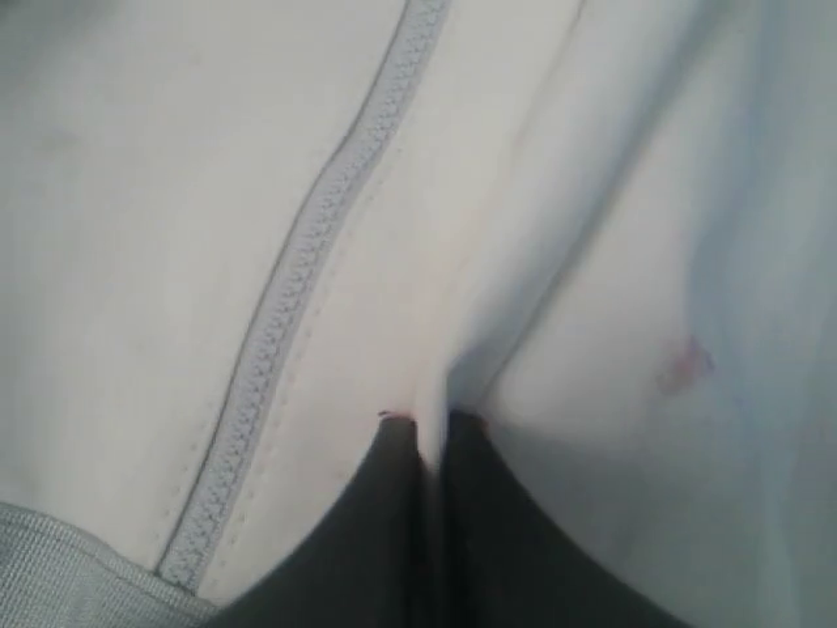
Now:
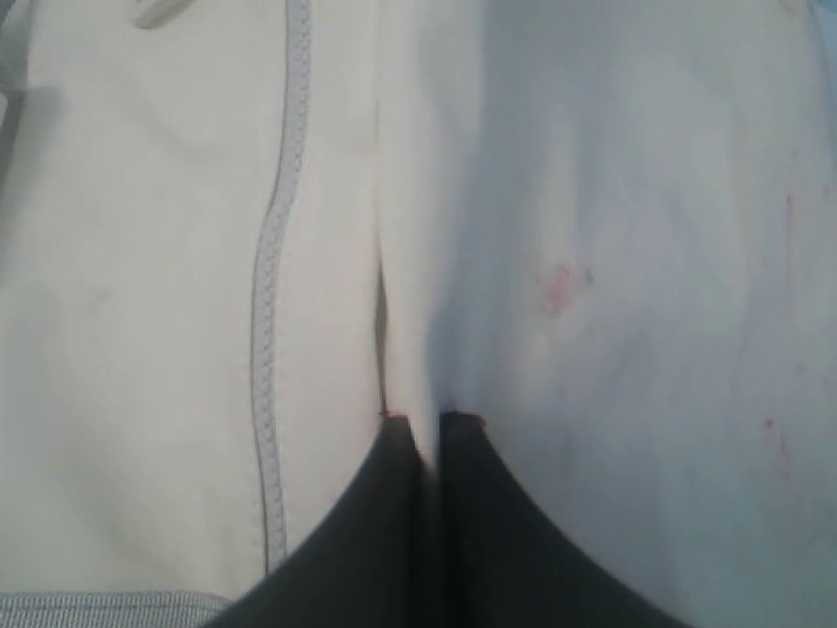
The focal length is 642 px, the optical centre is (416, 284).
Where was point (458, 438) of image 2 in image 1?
on the gripper
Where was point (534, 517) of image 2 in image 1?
on the gripper
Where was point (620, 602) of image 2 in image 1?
on the gripper
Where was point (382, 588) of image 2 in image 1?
on the gripper
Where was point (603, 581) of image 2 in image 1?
on the gripper
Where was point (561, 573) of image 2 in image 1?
on the gripper
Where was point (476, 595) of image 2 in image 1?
on the gripper
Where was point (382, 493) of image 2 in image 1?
on the gripper
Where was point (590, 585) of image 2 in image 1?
on the gripper
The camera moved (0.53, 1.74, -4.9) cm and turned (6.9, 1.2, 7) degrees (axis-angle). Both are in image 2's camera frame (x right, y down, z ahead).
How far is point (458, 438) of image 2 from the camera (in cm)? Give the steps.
Same point in image 1: it moves with the camera, so can't triangulate
Depth ≈ 10.4 cm
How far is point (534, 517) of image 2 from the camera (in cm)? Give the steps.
Same point in image 1: it moves with the camera, so can't triangulate
Depth ≈ 8.2 cm
